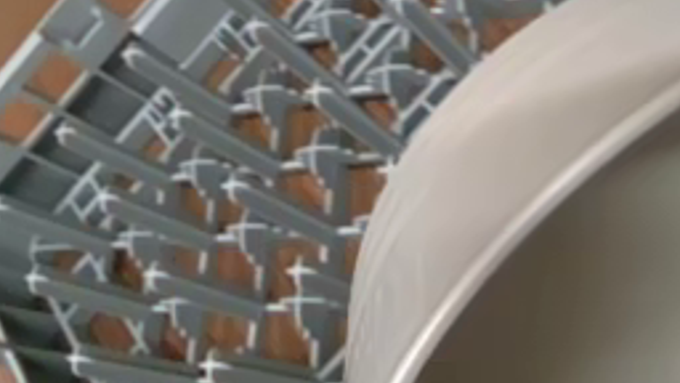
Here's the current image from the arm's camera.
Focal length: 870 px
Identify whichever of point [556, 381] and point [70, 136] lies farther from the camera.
point [70, 136]
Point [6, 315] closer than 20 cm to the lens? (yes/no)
no
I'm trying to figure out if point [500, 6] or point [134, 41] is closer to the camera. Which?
point [500, 6]
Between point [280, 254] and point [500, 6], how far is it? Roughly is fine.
around 16 cm
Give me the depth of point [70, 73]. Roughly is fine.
around 47 cm
